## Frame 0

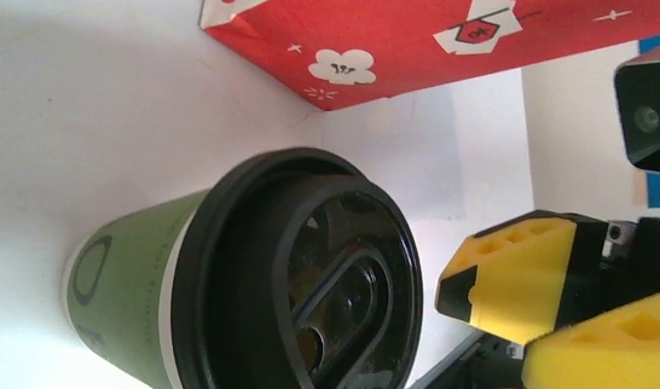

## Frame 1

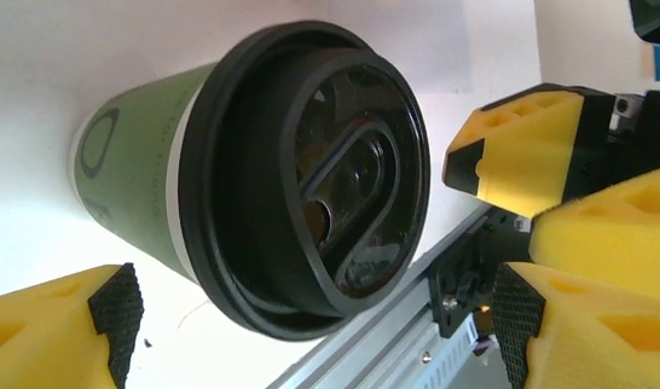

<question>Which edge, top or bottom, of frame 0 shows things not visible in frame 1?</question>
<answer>Top</answer>
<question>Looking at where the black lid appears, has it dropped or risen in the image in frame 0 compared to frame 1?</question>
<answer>Dropped</answer>
